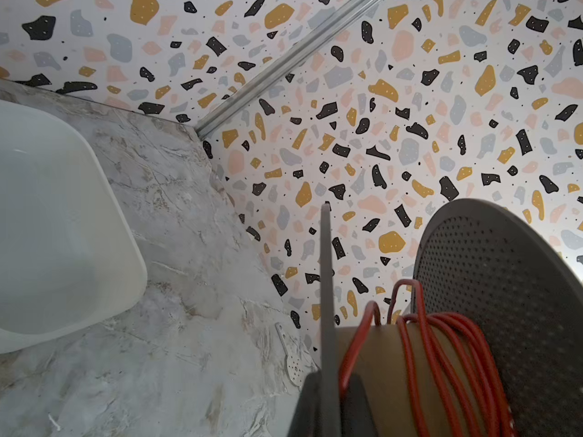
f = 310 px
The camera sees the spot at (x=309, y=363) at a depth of 74.5 cm.
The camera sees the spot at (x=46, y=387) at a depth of 34.4 cm.
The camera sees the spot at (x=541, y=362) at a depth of 7.7 cm.
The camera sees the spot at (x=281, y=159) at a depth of 82.0 cm.
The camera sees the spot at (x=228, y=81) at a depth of 75.5 cm.
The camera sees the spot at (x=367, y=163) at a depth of 75.6 cm.
